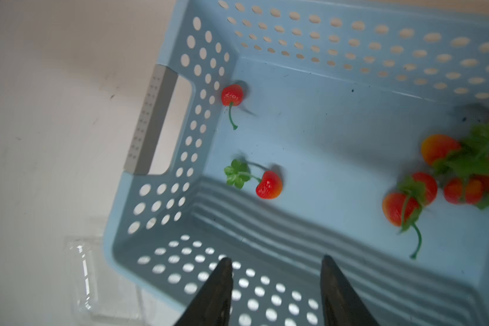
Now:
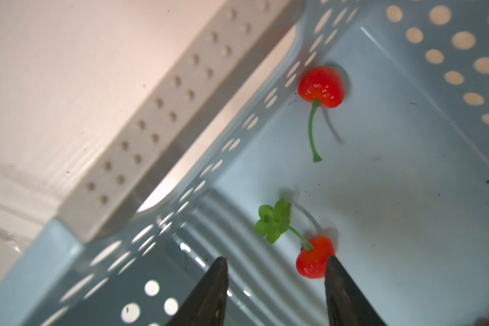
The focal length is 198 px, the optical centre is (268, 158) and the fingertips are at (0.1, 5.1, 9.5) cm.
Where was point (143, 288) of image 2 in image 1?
[180, 237]
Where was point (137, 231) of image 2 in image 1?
[157, 184]
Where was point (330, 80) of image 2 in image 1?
[233, 89]
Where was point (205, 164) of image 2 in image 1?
[179, 152]
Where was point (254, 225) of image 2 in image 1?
[226, 182]
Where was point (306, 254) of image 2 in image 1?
[260, 184]
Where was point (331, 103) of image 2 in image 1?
[238, 100]
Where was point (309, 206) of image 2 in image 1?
[257, 160]
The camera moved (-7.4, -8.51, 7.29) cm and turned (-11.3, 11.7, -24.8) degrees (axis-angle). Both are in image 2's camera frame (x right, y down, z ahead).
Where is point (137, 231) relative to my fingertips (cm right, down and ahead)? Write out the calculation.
In image 1: (157, 184)
Lens distortion: small
With the camera's turn undone = (157, 184) rotated by (11.3, -11.7, 24.8) degrees = (102, 79)
Parallax in y = 79 − 231 = -152 px
Pixels from centre = 79 − 158 = -79 px
Depth = (focal length × move down − pixels from centre × move ahead) / parallax = (198 × (-8.51) − (-79) × 7.29) / (-152) = (-1684.98 − (-575.91)) / (-152) = -1109.07 / (-152) = 7.3 cm
Right of the camera ≈ -4.8 cm
Down from the camera ≈ 2.5 cm
Offset = (right, down, depth) − fingertips = (-4.8, 2.5, 7.3) − (0.1, 5.1, 9.5) = (-4.9, -2.6, -2.2) cm
Is that point where the fingertips would close? no
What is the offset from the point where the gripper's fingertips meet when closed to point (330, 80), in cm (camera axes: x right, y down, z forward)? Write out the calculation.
In image 1: (233, 89)
Lens distortion: small
With the camera's turn undone = (233, 89) rotated by (11.3, -11.7, 24.8) degrees = (232, 19)
Parallax in x = 232 − 330 = -98 px
Pixels from centre = 232 − 268 = -36 px
Depth = (focal length × move right − pixels from centre × move ahead) / parallax = (198 × (-7.4) − (-36) × 7.29) / (-98) = (-1465.2 − (-262.44)) / (-98) = -1202.76 / (-98) = 12.3 cm
Right of the camera ≈ 3.8 cm
Down from the camera ≈ -4.5 cm
Offset = (right, down, depth) − fingertips = (3.8, -4.5, 12.3) − (0.1, 5.1, 9.5) = (3.7, -9.6, 2.8) cm
Is that point where the fingertips would close? no
